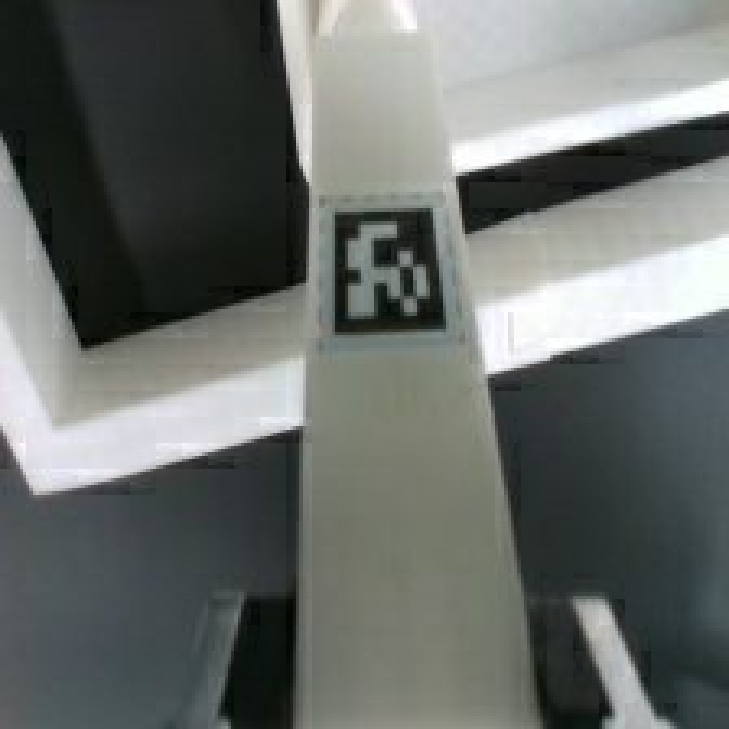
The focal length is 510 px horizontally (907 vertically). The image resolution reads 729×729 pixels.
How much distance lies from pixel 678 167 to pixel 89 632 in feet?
1.11

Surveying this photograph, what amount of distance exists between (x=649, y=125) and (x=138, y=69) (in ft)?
0.61

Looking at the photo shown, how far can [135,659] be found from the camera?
0.32 meters

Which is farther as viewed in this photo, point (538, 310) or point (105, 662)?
point (105, 662)

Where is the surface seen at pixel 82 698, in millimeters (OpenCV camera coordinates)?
(-184, 123, 331)

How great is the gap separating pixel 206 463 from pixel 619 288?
0.645 feet

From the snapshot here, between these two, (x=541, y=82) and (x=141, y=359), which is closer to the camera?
(x=541, y=82)

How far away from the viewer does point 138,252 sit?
220mm

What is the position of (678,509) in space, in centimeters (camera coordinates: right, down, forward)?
(17.3, 4.7, 28.9)

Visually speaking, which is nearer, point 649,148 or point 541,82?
point 541,82

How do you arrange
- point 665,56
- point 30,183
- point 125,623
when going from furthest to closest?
point 125,623
point 30,183
point 665,56

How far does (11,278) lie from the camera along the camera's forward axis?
0.20 meters

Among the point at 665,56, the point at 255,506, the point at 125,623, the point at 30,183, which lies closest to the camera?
the point at 665,56

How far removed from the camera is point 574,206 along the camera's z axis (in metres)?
0.21

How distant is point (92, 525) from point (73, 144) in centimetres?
12.7

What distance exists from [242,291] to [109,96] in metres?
0.07

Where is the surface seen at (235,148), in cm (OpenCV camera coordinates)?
(-5.3, -4.7, 20.5)

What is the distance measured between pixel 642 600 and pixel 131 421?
0.29m

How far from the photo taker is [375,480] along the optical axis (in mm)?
79

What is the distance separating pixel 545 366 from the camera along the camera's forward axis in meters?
0.25

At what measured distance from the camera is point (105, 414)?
0.21 m

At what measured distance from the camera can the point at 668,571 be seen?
0.31m

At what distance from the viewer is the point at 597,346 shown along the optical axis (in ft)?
0.81
